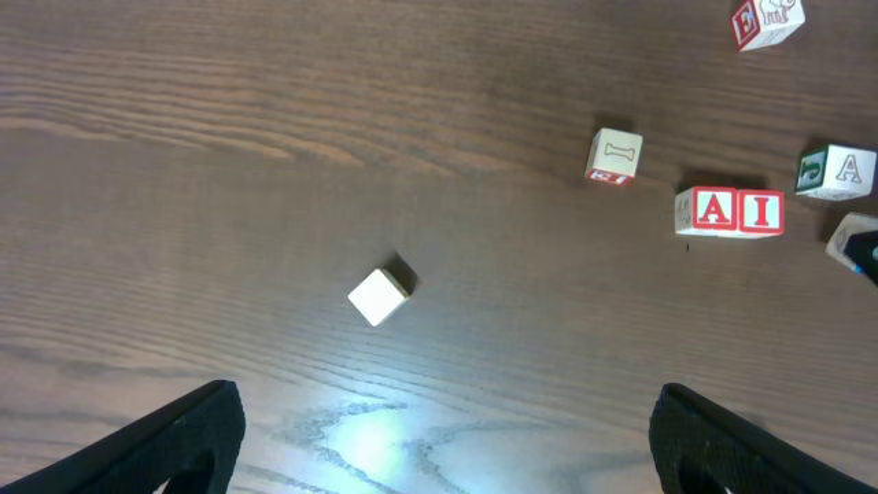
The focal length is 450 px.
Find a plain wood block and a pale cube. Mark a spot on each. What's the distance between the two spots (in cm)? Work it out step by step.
Plain wood block: pixel (379, 295), depth ≈ 32.0 cm
Pale cube: pixel (613, 157), depth ≈ 31.1 cm
Gap across the image ≈ 19.2 cm
Depth gap = 32.0 - 31.1 = 0.9 cm
Straight-line distance = √(gap across the image² + depth gap²) = √(19.2² + 0.9²) = 19.2 cm
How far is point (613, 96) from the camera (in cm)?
34.5
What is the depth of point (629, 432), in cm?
32.6
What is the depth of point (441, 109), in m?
0.357
